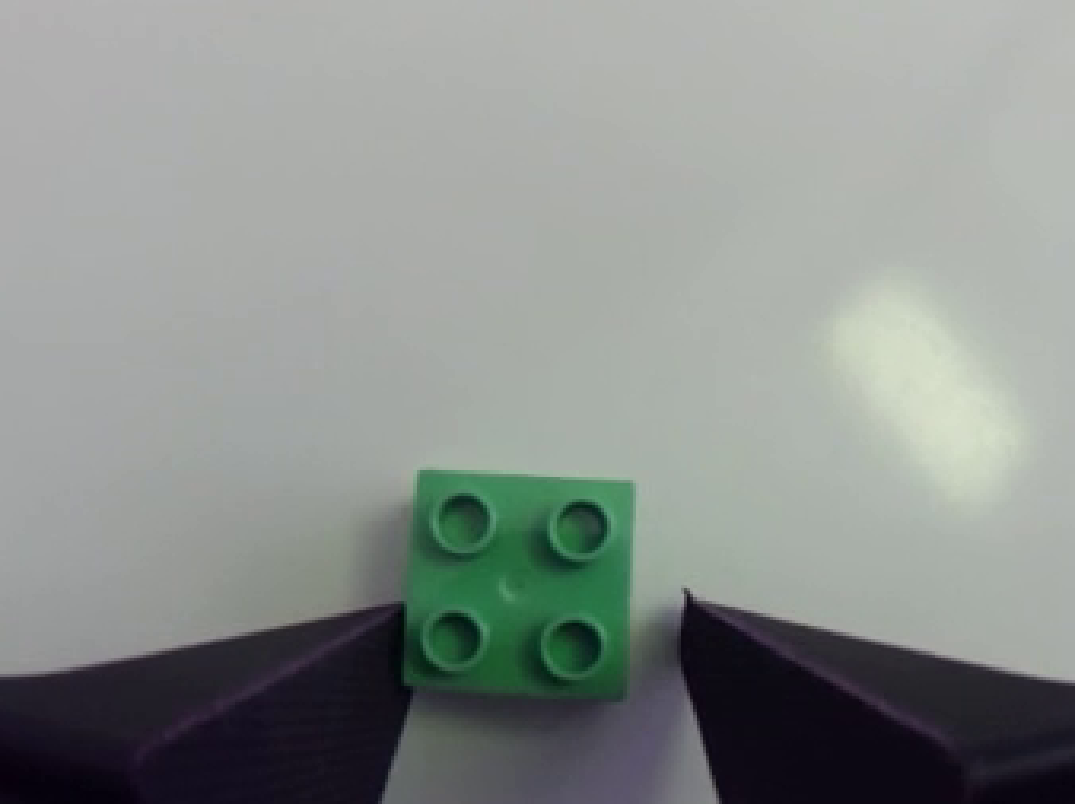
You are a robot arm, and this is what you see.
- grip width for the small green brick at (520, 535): 0.030 m
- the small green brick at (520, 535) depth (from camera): 0.097 m
